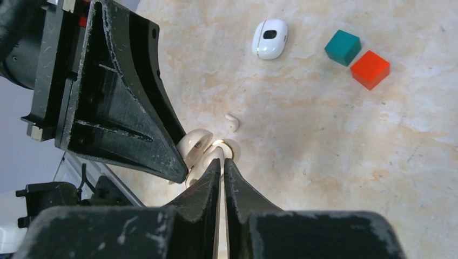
how far is the teal cube near <343, 47> away from the gripper tips
Answer:
I estimate 191 millimetres.
What is the separation between the fingertips and the red cube near <370, 69>?
Answer:
About 181 millimetres from the red cube near <370, 69>.
